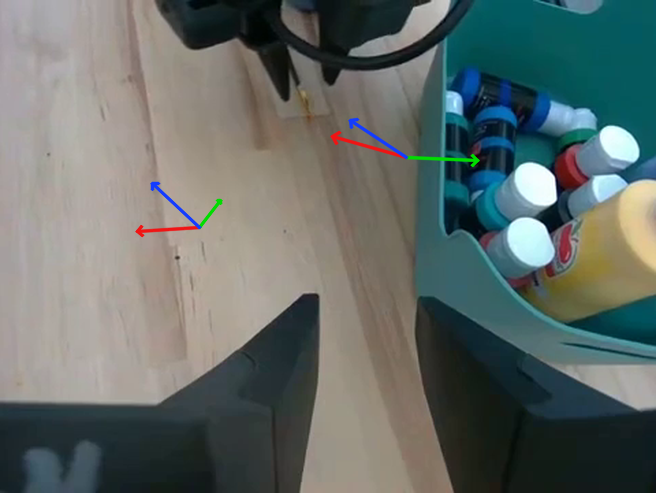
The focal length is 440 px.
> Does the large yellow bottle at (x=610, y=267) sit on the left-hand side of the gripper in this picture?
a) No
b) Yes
a)
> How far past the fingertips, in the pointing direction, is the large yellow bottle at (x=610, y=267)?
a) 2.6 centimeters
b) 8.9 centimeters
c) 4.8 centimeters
b)
